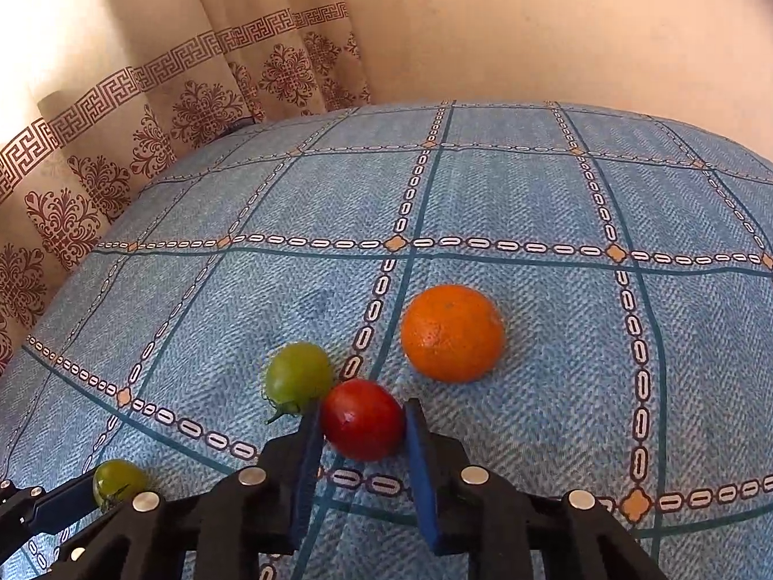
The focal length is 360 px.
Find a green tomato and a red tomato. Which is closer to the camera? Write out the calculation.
Green tomato: at (298, 376), depth ≈ 13.3 cm
Red tomato: at (362, 421), depth ≈ 11.1 cm
Comparison: 11.1 < 13.3
Closer: red tomato
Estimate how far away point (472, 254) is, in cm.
17.9
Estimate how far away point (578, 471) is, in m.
0.101
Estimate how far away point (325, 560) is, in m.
0.105
